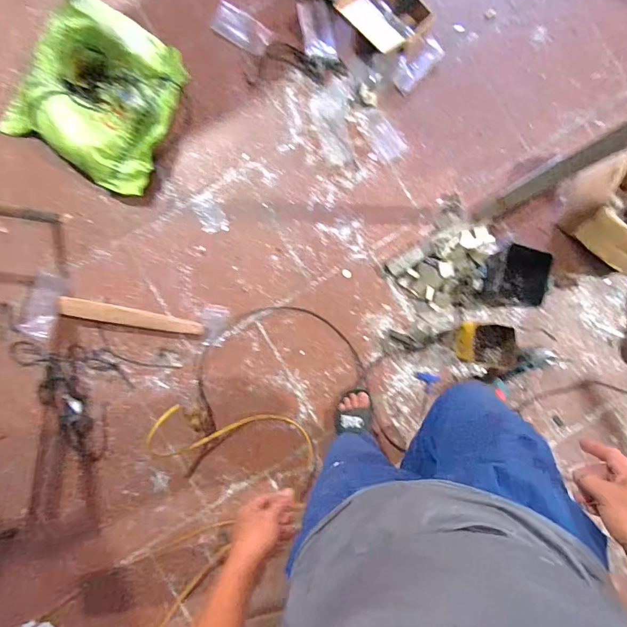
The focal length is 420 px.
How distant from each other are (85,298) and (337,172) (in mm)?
822

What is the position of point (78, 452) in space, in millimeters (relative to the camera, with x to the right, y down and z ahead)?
(-665, 393, 1263)

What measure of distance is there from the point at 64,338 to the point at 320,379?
74.3cm

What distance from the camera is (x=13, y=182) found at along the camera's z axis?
4.114ft

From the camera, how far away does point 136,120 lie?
1.18 m

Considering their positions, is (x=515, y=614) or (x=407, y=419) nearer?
(x=515, y=614)

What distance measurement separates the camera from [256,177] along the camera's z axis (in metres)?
1.28

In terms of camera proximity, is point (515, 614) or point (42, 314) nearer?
point (515, 614)

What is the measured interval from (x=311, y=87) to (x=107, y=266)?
2.666ft

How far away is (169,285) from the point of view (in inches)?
50.38

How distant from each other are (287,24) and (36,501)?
5.124 ft

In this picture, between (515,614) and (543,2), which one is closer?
(515,614)

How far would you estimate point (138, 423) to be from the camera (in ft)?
4.12

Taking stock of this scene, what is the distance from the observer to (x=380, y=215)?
1.28 m

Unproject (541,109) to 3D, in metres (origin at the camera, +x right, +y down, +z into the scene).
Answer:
(0.704, -0.630, 1.249)

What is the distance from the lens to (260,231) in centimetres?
127.7

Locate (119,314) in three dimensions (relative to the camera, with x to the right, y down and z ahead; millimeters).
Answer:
(-560, 2, 1270)

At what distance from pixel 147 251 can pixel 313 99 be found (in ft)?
2.23

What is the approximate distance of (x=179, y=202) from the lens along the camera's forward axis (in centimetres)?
127.4

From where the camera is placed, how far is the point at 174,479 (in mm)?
1265

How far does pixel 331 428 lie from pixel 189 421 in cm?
39.6
